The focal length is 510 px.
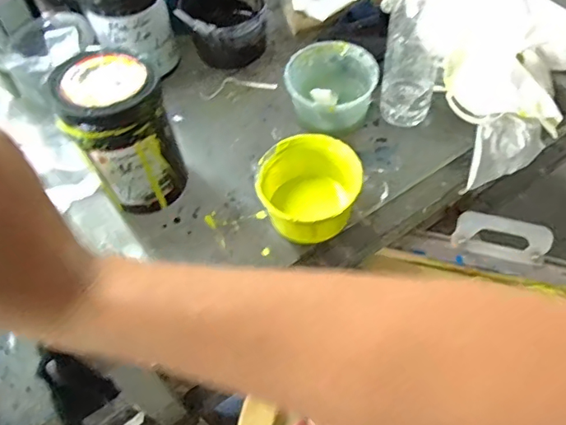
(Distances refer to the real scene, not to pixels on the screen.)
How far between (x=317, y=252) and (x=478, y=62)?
34.0 centimetres

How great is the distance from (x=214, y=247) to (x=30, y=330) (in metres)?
0.37

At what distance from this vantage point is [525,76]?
0.65m

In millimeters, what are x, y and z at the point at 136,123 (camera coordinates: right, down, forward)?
(-145, -88, 501)

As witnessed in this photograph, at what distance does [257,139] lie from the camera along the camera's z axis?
0.69m

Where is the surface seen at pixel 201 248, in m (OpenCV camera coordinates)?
(-0.095, 0.042, 0.592)

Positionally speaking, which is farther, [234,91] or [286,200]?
[234,91]

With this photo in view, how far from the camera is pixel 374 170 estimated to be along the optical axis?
2.101 ft

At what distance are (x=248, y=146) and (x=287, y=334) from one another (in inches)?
19.43

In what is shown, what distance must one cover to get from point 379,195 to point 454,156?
4.83 inches

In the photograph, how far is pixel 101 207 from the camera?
0.65 m

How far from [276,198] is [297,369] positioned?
40.5cm

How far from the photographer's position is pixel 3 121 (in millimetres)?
671

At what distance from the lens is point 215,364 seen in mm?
231

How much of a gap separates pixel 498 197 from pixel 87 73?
1390mm

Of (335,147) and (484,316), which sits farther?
(335,147)

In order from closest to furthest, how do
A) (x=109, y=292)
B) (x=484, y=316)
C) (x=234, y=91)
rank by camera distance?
(x=484, y=316)
(x=109, y=292)
(x=234, y=91)

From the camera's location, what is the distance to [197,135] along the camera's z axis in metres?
0.69

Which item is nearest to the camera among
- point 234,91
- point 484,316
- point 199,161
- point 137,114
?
point 484,316

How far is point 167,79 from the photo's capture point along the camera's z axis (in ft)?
2.43

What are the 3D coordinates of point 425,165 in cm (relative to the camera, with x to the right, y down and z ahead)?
(18.3, -6.0, 64.8)

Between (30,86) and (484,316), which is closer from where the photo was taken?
(484,316)

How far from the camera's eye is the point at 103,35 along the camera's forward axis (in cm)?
68.2
